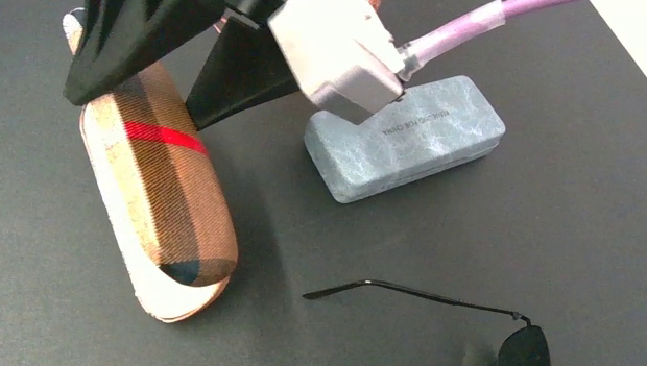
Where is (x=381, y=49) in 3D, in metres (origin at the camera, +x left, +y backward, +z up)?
(-0.021, -0.158, 0.046)

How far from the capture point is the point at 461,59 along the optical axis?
0.454 metres

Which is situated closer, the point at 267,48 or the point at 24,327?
the point at 267,48

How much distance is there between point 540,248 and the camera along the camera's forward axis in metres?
0.348

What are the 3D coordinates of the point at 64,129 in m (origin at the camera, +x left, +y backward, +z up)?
(0.169, -0.312, 0.035)

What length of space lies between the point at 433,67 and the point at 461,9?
0.381 feet

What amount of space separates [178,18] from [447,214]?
0.800 feet

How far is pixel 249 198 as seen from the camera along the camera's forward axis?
31.5 centimetres

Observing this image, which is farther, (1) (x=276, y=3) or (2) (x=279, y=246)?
(2) (x=279, y=246)

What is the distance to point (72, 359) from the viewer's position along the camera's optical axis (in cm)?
24.2

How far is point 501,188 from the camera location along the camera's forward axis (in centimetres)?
37.3

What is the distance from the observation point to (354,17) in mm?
157

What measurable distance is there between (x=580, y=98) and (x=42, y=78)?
1.613 ft

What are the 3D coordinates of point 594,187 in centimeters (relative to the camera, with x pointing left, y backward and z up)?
(-25.3, -40.0, -0.4)

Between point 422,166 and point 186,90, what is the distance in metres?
0.186

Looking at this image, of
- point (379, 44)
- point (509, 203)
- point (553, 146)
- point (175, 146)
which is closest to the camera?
point (379, 44)

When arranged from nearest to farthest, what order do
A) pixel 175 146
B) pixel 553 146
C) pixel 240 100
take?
pixel 175 146, pixel 240 100, pixel 553 146

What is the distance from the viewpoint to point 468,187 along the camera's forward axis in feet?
1.197

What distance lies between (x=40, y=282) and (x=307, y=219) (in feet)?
0.519

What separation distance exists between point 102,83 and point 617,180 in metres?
0.435

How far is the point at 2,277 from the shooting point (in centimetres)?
25.6

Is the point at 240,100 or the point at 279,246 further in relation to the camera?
the point at 279,246

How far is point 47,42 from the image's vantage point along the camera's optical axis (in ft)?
1.140
